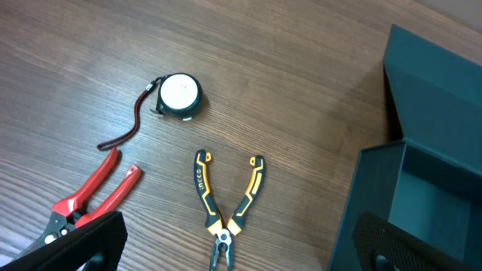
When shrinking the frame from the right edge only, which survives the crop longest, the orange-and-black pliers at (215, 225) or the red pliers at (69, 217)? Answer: the red pliers
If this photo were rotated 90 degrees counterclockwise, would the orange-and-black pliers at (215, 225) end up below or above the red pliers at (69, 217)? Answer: above
